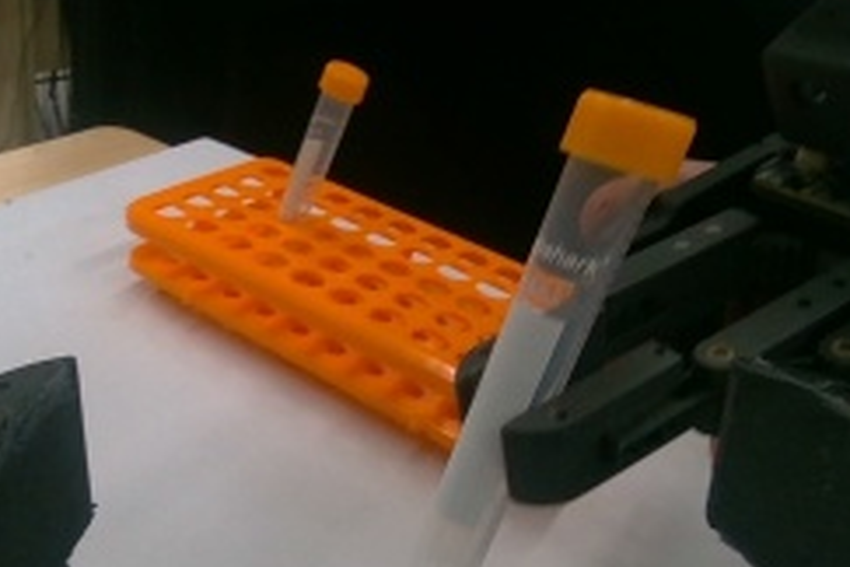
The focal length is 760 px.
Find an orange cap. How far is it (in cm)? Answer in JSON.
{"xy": [627, 134], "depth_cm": 13.1}
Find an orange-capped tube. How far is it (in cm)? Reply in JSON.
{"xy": [344, 78], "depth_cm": 35.2}
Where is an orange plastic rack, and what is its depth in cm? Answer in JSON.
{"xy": [355, 288], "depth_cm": 35.7}
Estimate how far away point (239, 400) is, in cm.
35.5
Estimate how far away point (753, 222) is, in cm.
18.8
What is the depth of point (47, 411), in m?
0.083
